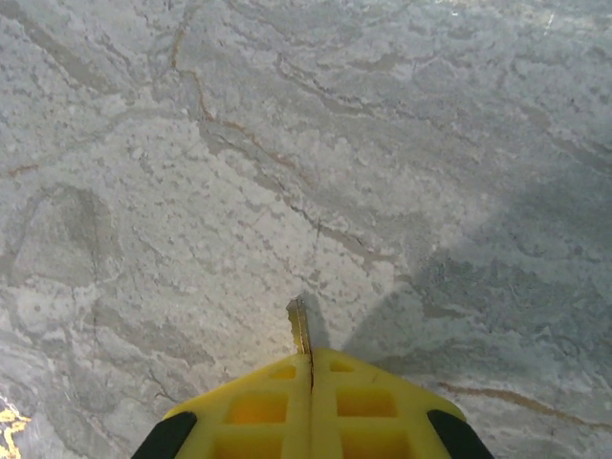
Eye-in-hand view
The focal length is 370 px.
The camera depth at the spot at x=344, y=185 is 10 cm.
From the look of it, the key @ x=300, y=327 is 10 cm from the camera.
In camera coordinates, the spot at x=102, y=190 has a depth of 10 cm.
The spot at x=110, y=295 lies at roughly 10 cm from the camera.
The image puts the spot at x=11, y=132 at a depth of 11 cm.
